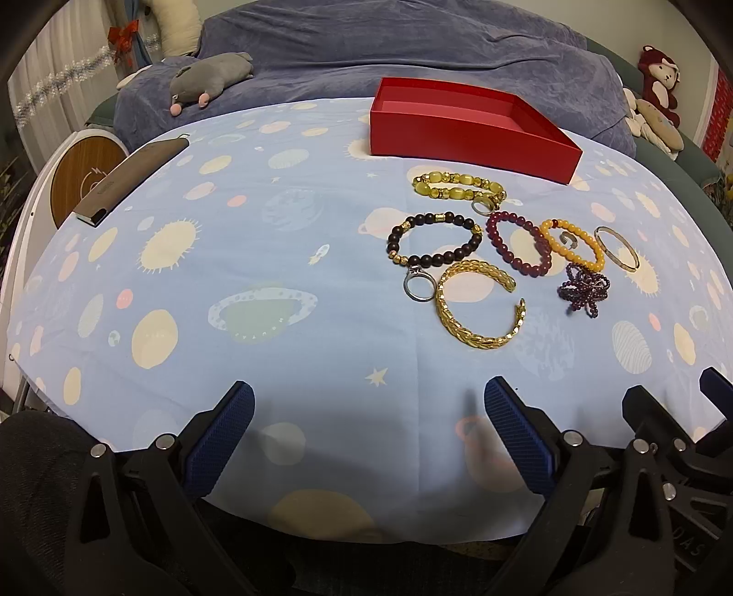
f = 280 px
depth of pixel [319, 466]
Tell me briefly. The camera sees pixel [319, 466] at a depth of 11.2 cm.
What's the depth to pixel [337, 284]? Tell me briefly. Seen from the camera, pixel [337, 284] lies at a depth of 17.2 cm.
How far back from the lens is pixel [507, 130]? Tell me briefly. Pixel [507, 130] appears at a camera distance of 22.1 cm.
